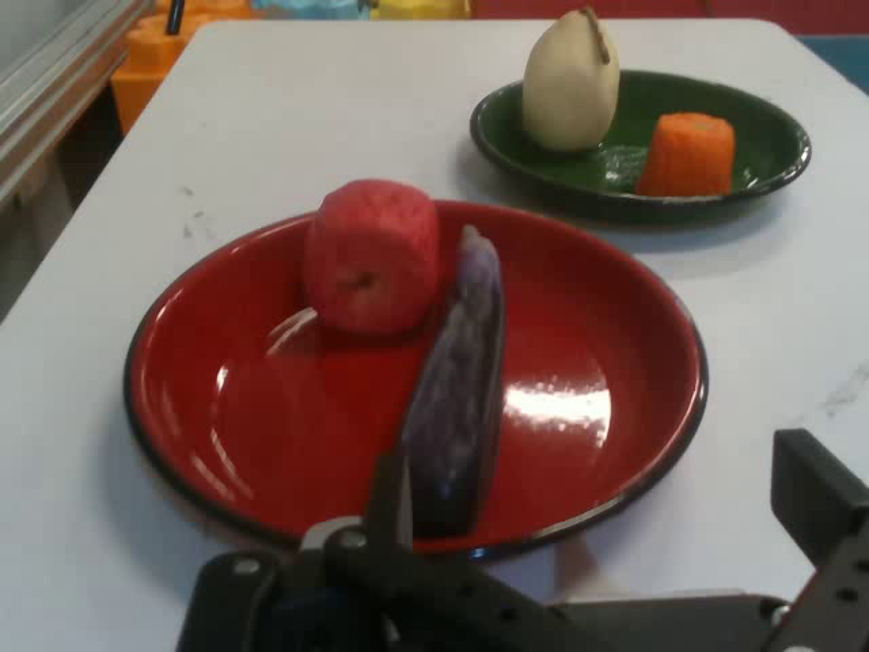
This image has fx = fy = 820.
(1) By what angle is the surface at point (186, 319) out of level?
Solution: About 59 deg
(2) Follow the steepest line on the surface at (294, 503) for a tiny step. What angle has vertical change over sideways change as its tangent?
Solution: About 6 deg
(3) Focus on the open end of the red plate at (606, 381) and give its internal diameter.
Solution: About 22.7 centimetres
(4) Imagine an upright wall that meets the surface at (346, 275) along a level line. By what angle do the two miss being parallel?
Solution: About 5 deg
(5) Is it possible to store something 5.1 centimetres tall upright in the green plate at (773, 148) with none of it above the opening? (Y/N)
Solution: N
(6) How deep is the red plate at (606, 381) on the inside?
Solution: About 3.2 centimetres
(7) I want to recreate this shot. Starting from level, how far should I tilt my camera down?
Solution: About 36 deg
